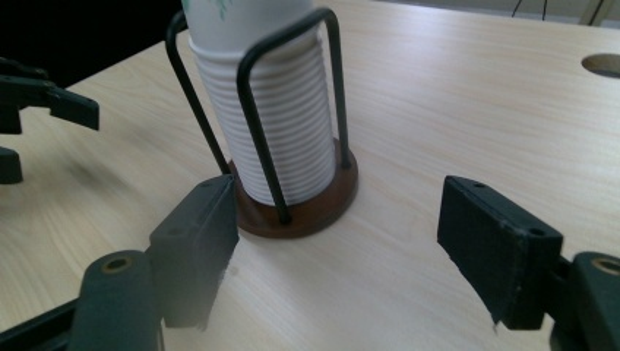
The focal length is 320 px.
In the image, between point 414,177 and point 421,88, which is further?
point 421,88

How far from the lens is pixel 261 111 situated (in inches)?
6.70

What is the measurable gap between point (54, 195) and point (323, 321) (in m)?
0.264

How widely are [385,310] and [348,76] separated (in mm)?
257

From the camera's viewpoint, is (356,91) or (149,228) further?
(356,91)

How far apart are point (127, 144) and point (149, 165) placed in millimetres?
52

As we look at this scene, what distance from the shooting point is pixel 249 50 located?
134 mm

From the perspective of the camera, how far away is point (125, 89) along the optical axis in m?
0.404

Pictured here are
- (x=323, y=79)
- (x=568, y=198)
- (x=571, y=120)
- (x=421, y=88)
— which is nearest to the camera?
(x=323, y=79)

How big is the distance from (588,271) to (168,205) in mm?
254

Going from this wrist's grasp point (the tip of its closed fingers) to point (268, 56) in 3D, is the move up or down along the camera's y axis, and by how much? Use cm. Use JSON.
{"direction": "up", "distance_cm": 6.3}

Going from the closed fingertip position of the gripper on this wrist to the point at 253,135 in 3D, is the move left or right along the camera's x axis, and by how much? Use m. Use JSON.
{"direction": "left", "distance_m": 0.036}

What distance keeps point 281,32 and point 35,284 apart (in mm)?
237

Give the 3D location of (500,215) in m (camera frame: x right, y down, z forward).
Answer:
(0.045, 0.010, 0.074)

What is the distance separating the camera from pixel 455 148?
25.4 cm

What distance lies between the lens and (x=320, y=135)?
200 millimetres

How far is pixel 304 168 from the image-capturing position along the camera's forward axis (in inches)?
8.01

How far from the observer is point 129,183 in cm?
27.8

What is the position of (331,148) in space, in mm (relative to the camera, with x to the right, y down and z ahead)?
(15, -18, 220)

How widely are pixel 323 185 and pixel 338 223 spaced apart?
2.8 centimetres

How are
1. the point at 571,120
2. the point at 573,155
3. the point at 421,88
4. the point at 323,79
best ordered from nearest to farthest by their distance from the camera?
the point at 323,79 < the point at 573,155 < the point at 571,120 < the point at 421,88

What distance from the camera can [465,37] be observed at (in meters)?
0.382

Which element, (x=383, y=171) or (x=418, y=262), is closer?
(x=418, y=262)

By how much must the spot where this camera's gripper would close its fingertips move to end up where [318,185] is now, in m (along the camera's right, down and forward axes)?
(-0.003, 0.000, 0.106)

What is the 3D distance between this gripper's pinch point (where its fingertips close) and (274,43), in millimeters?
70

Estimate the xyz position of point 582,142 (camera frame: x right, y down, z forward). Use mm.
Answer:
(209, -25, 241)

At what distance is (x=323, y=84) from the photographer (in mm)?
187
